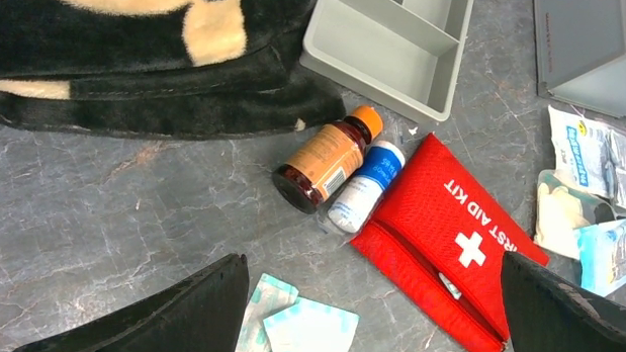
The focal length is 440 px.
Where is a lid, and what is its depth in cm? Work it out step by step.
Location: (363, 112)
Opposite edges: (358, 107), (380, 131)
Apparent size = √((380 − 358)² + (131 − 107)²) = 33 px
Real size ≈ 2.8 cm
Depth = focal length × real size ÷ apparent size = 440 × 2.8 ÷ 33 = 37.3 cm
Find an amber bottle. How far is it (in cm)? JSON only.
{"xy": [322, 165], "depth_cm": 32.9}
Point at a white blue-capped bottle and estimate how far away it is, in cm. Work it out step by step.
Location: (372, 178)
Opposite edges: (337, 227), (394, 145)
Apparent size = √((394 − 337)² + (227 − 145)²) = 100 px
Real size ≈ 8.6 cm
Depth = focal length × real size ÷ apparent size = 440 × 8.6 ÷ 100 = 37.8 cm
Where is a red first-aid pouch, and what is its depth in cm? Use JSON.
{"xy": [441, 231], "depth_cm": 39.2}
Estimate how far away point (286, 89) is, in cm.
35.9
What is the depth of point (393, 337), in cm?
38.3
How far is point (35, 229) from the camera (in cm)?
28.1
